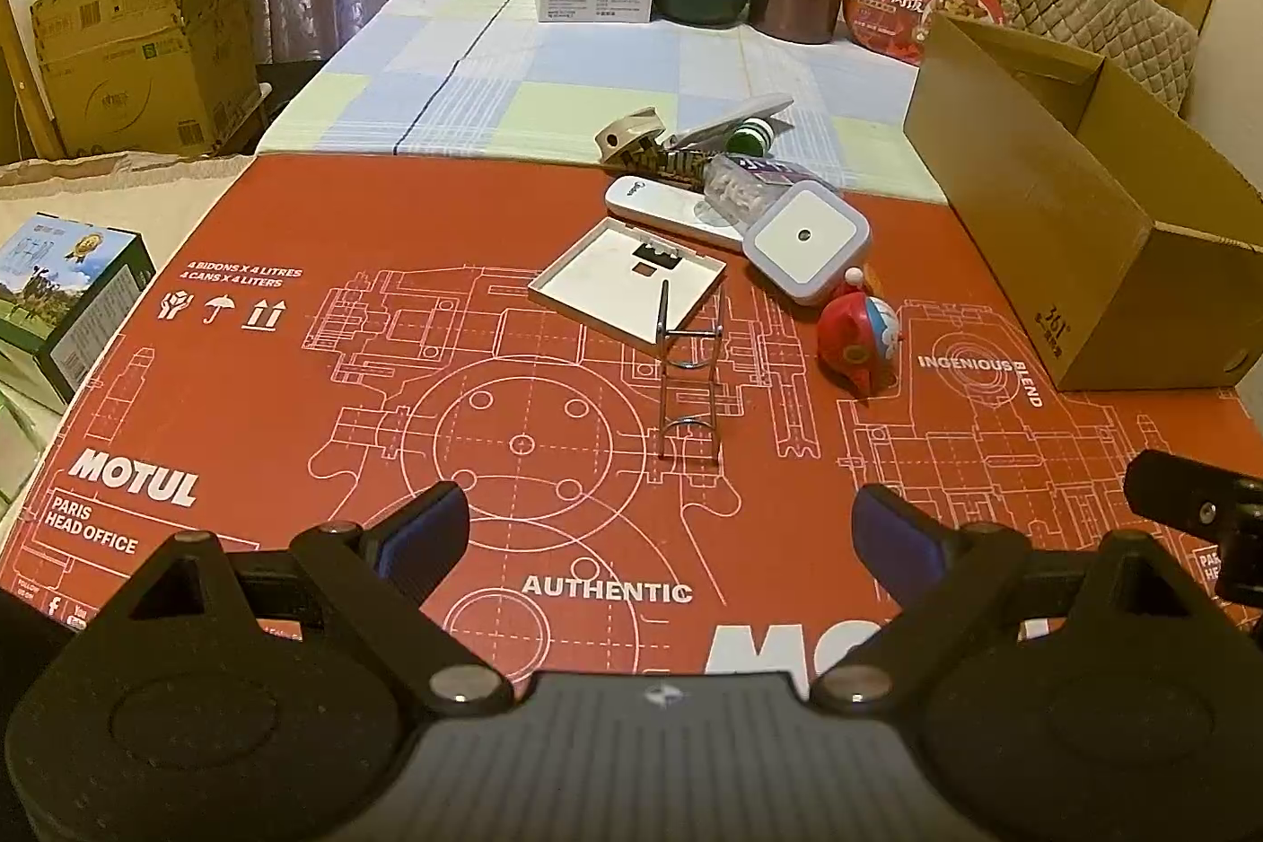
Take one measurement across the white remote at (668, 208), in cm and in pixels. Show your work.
Actual size ≈ 8.9 cm
Endpoints: (607, 190), (732, 228)
Apparent size = √((732 − 607)² + (228 − 190)²) = 131 px
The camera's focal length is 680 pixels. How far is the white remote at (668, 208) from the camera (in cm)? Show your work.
Depth = focal length × actual size ÷ apparent size = 680 × 8.9 ÷ 131 = 46.2 cm
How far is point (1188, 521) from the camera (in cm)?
13.4
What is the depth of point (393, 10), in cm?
70.6
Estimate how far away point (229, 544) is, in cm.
24.2
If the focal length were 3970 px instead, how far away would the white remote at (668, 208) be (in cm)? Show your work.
Depth = focal length × actual size ÷ apparent size = 3970 × 8.9 ÷ 131 = 269.7 cm
